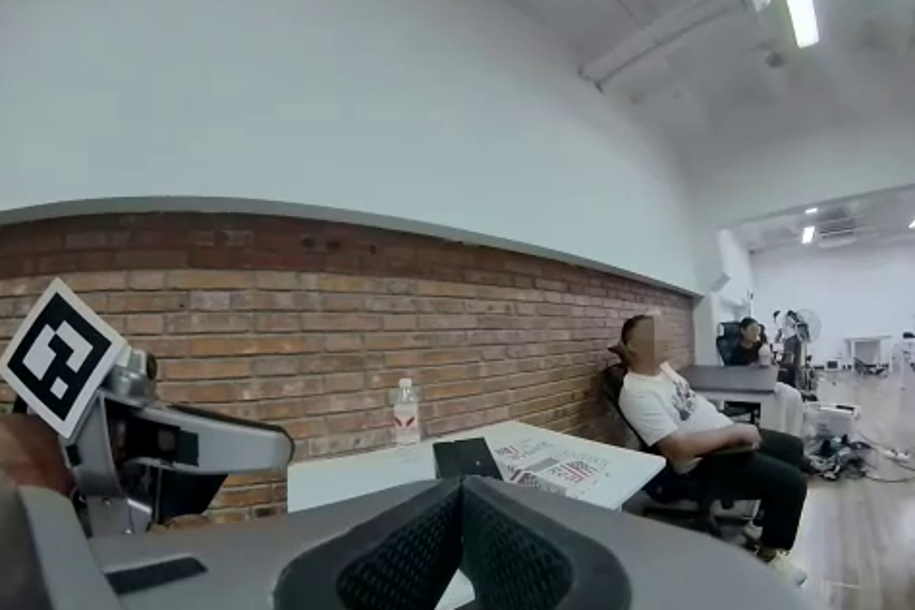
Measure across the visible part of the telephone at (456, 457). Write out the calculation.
Physical size: about 12.1 cm
Edges: (435, 457), (493, 457)
Size in the image = 493 - 435 = 58 px
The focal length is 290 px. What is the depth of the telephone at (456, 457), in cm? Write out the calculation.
Depth = focal length * physical size / size in the image = 290 * 12.1 / 58 = 60.5 cm
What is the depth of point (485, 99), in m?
1.00
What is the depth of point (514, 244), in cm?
106.1
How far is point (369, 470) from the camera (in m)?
0.71
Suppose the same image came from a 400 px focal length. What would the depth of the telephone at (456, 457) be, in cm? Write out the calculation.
Depth = focal length * physical size / size in the image = 400 * 12.1 / 58 = 83.4 cm
